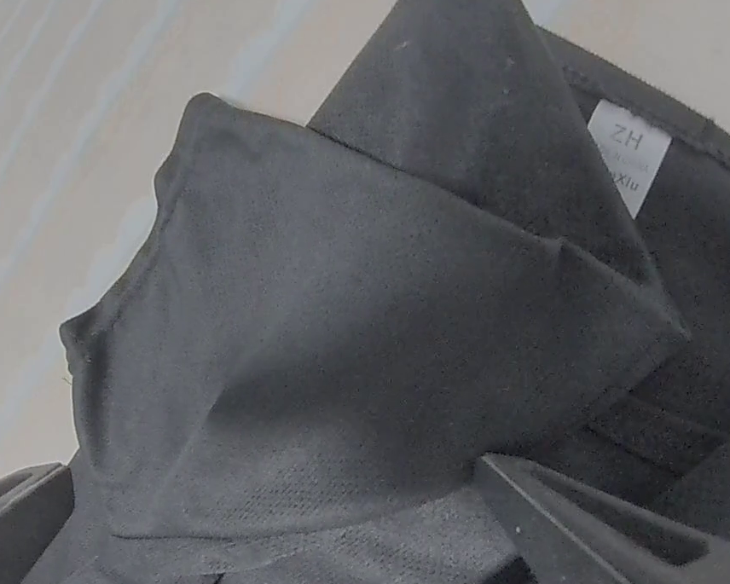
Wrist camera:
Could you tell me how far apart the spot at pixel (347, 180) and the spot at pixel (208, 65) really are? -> I get 93 mm.
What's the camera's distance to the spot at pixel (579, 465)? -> Roughly 92 mm.
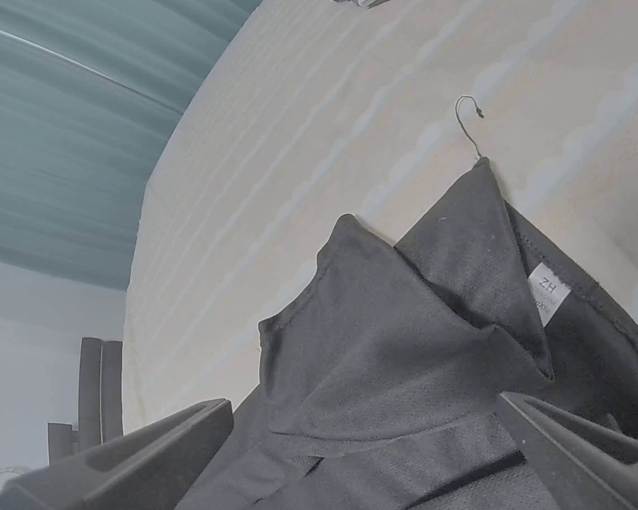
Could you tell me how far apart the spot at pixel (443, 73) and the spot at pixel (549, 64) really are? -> I get 79 mm.
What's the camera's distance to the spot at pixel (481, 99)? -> Roughly 157 mm.
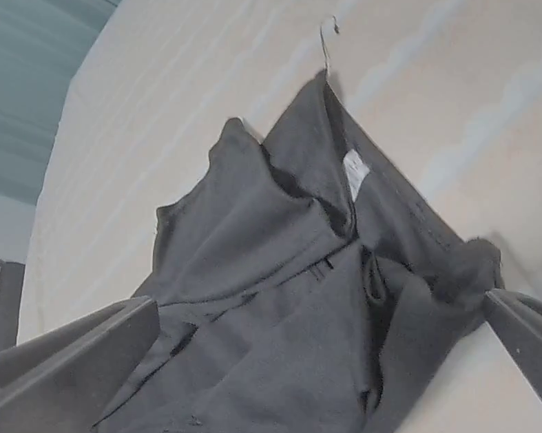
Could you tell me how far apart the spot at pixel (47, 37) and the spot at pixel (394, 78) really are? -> I get 1912 mm.
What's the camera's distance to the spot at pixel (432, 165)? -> Roughly 169 mm.
